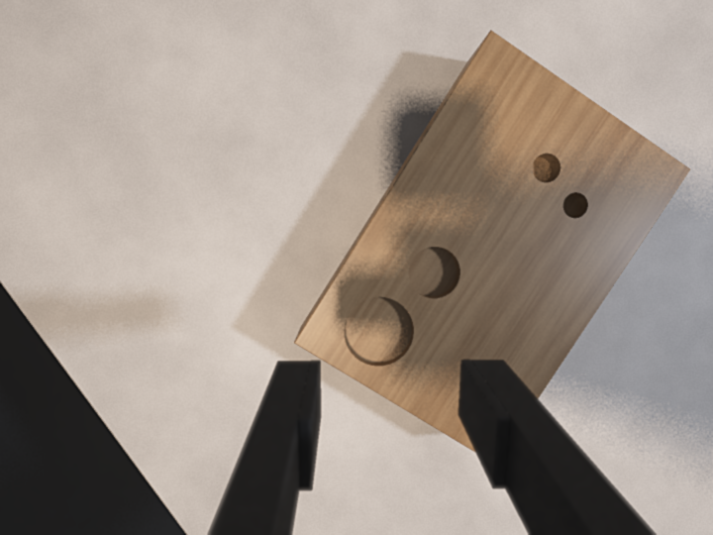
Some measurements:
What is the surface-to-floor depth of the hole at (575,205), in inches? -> 0.3
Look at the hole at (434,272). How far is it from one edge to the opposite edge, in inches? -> 0.9
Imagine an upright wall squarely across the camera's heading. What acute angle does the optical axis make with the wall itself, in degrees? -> 5
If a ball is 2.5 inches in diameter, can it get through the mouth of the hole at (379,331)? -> no
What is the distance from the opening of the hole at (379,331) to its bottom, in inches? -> 0.2
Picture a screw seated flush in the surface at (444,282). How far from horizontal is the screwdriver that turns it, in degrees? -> 90
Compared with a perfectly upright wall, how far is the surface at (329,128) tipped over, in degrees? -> 90
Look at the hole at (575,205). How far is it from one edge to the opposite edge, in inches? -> 0.4
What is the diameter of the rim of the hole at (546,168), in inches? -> 0.5
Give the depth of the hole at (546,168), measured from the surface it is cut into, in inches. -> 0.3
